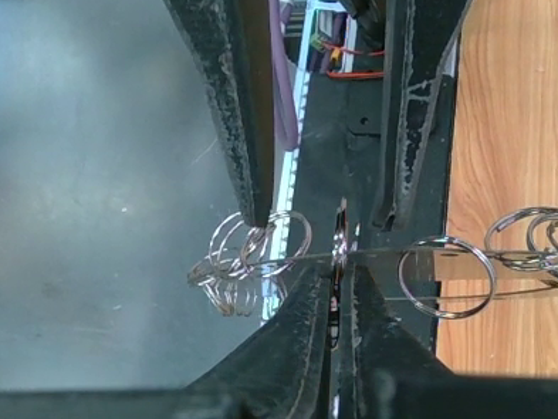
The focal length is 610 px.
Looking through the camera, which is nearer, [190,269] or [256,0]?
[256,0]

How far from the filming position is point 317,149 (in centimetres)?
48.4

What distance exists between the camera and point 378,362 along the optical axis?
8.5 cm

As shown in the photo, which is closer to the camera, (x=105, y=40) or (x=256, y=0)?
(x=256, y=0)

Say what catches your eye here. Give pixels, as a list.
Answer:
- thin keyring [555, 249]

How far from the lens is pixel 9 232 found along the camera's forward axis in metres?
0.569

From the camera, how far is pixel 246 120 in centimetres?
11.2

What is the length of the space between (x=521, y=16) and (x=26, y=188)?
0.452m

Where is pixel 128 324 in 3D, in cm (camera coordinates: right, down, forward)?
(-12.0, 9.3, 50.5)

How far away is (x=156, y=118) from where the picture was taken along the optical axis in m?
0.544

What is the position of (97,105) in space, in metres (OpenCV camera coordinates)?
(-0.163, -0.094, 0.569)

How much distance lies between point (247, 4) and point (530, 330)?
366mm

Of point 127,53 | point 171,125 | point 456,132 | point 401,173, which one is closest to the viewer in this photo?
point 401,173

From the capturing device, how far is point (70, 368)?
514 mm

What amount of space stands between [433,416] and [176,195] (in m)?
0.495

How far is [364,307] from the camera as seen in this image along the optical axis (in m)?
0.109

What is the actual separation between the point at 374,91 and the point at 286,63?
7.6cm

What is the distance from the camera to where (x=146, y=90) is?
554 millimetres
